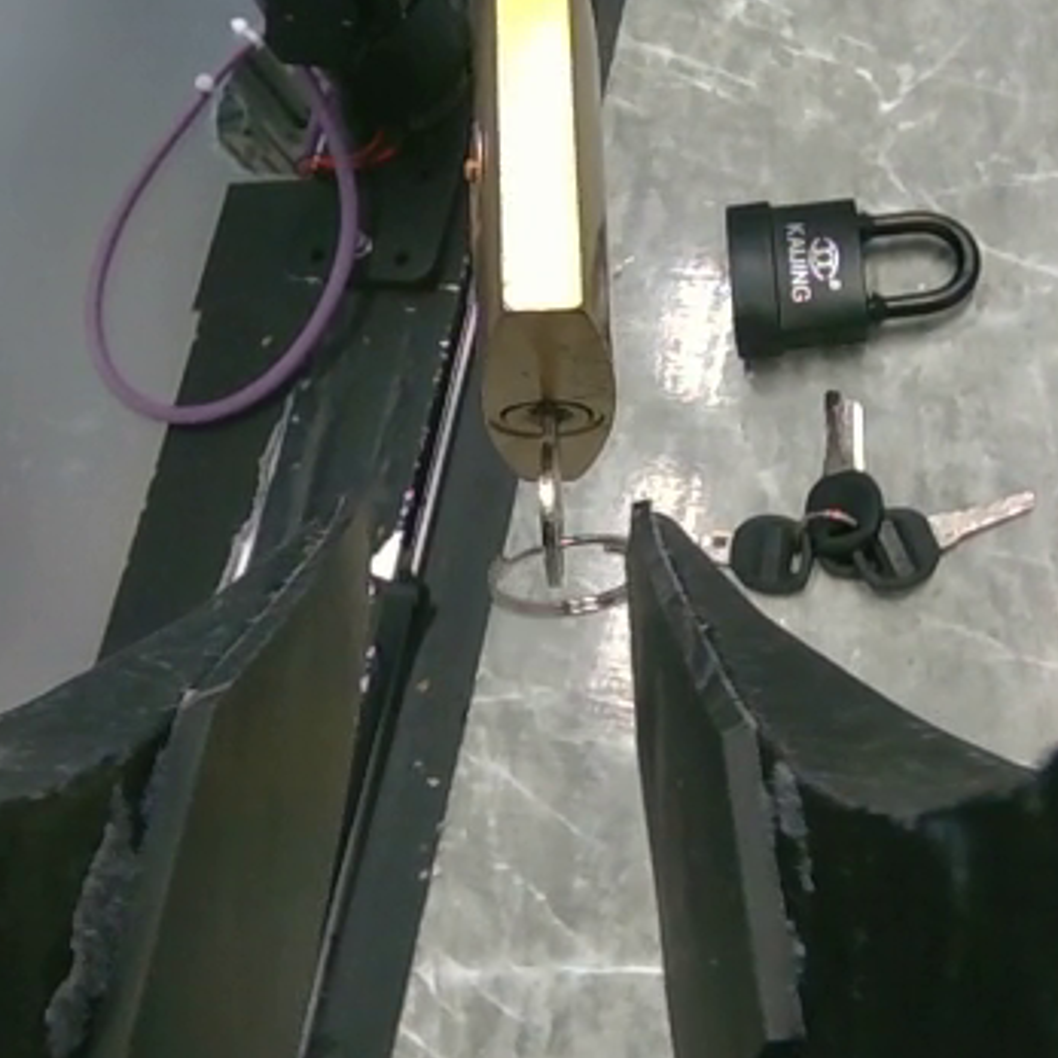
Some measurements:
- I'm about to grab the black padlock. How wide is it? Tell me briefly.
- Around 51 millimetres across.
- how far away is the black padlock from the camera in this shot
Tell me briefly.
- Approximately 425 millimetres.
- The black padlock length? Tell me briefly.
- I'd say 88 millimetres.
